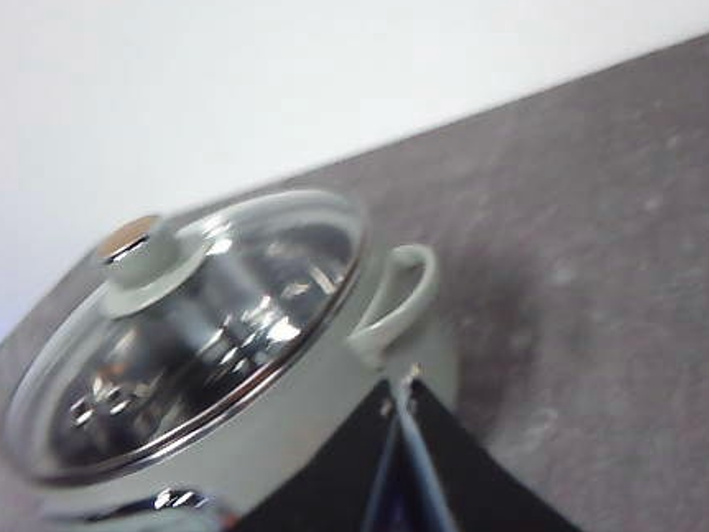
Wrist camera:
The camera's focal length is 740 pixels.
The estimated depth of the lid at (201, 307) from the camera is 44.5 cm.
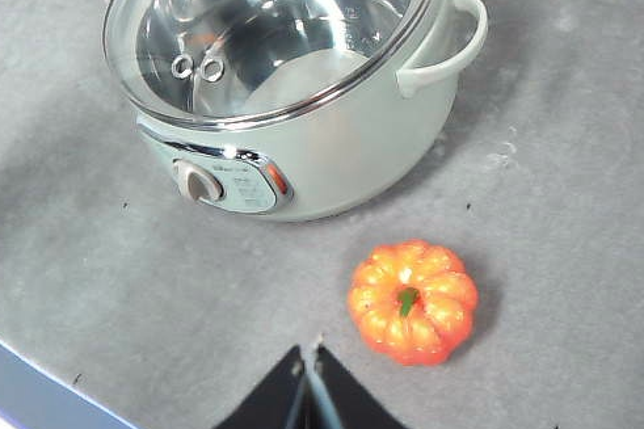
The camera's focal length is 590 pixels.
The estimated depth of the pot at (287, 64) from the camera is 53.2 cm.
